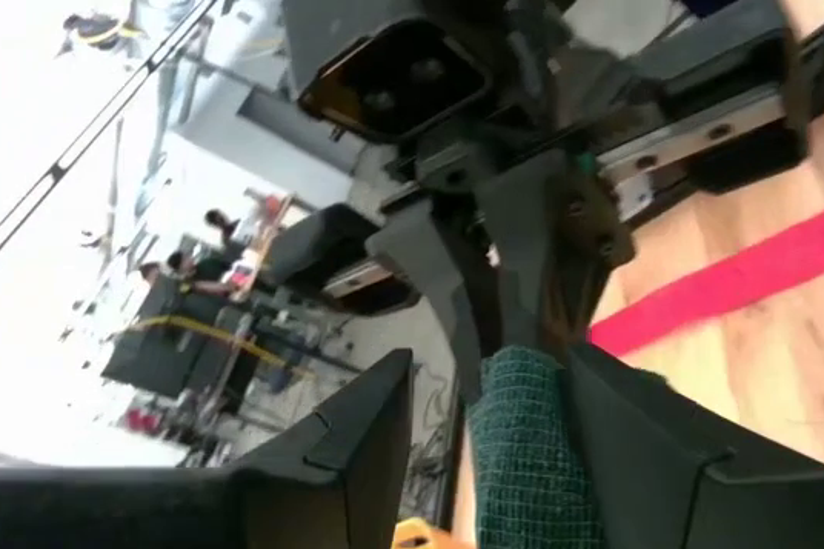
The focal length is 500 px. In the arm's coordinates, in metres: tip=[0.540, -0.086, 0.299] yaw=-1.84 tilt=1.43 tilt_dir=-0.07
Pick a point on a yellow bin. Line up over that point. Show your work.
Yellow bin: pixel (415, 528)
Spot straight below the gripper: (521, 383)
Gap right in the picture ≈ -0.307 m
Gap up in the picture ≈ 0.162 m (measured parallel to the ground, though from here the point appears below the landing spot)
Picture right, in the arm's axes = (cos(yaw), sin(yaw)) = (cos(-1.84), sin(-1.84)) = (-0.266, -0.964)
Picture up, in the arm's axes = (-sin(yaw), cos(yaw)) = (0.964, -0.266)
Move = gap right × picture right + gap up × picture up = -0.307 × (-0.266, -0.964) + 0.162 × (0.964, -0.266) = (0.238, 0.253) m
Goal = tip + move = (0.540, -0.086) + (0.238, 0.253) = (0.778, 0.167) m
Distance to move = √(0.238² + 0.253²) = 0.347 m
Lined up before moving (within 0.02 m)? 0.347 ≥ 0.02, so no
